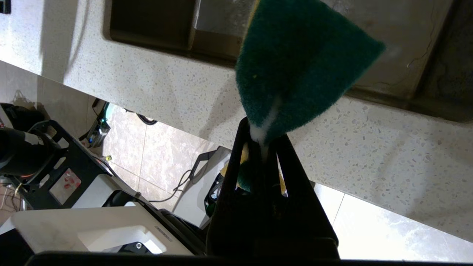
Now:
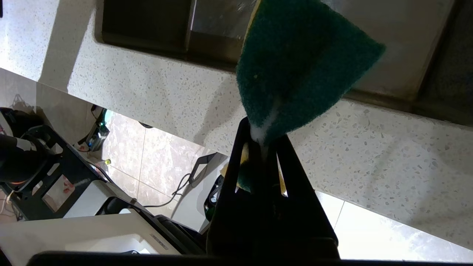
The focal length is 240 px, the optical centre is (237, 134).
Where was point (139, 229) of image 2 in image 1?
[144, 222]
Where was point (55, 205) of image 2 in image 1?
[61, 198]
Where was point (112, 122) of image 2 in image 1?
[113, 118]
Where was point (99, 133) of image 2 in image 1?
[100, 130]
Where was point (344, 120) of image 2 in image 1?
[344, 116]
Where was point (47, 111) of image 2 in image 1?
[47, 107]
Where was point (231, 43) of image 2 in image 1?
[235, 41]
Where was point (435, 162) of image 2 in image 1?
[428, 156]
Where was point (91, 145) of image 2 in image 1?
[92, 141]
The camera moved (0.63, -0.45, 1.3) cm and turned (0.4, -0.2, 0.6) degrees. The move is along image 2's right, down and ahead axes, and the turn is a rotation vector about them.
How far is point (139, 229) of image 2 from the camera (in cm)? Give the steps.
Same point in image 1: (144, 222)
Lens distortion: small
With the camera's turn undone = (144, 222) rotated by (-0.4, 0.2, -0.6) degrees = (146, 225)
Shift in x = 146 - 139 = 7 px, too small to triangulate
Estimated depth ≈ 38.4 cm
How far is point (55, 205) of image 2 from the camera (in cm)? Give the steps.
Same point in image 1: (61, 198)
Lens distortion: small
With the camera's turn undone = (61, 198) rotated by (-0.4, 0.2, -0.6) degrees = (63, 201)
Shift in x = 63 - 55 = 8 px, too small to triangulate
Estimated depth ≈ 46.6 cm
